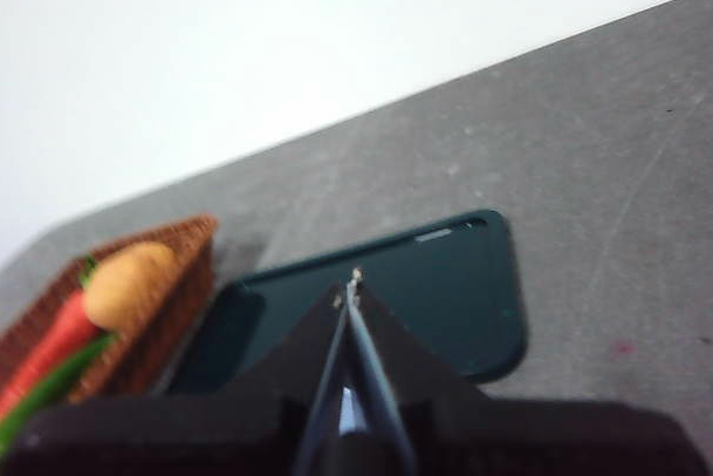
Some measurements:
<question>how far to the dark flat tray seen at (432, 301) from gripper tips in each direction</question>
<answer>2.3 inches right; 5.0 inches down; 7.5 inches forward</answer>
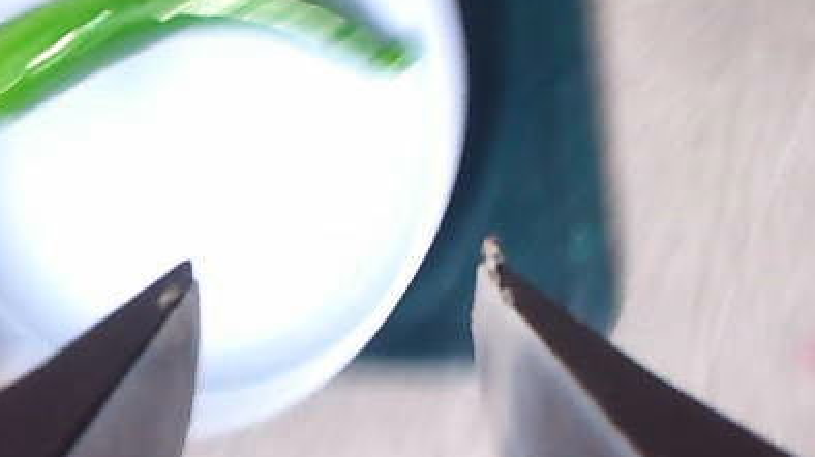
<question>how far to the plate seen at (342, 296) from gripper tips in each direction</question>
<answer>0.1 inches right; 3.1 inches down; 4.7 inches forward</answer>
